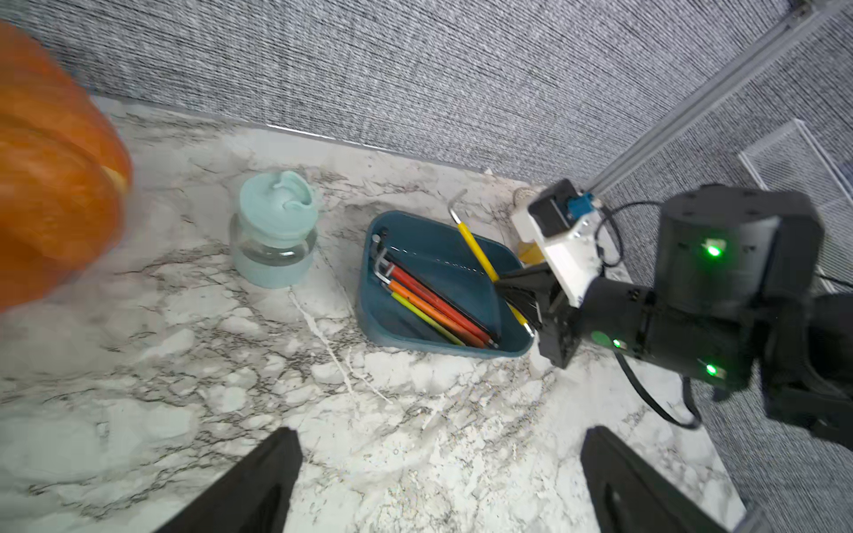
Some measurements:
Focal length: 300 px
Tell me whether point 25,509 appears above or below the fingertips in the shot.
below
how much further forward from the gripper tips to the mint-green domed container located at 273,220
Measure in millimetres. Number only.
188
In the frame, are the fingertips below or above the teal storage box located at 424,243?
below
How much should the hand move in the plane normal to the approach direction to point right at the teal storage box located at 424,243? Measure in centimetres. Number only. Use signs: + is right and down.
(-1.5, 7.4)
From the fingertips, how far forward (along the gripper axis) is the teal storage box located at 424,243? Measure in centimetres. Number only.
34.3
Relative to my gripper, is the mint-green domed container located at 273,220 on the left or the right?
left
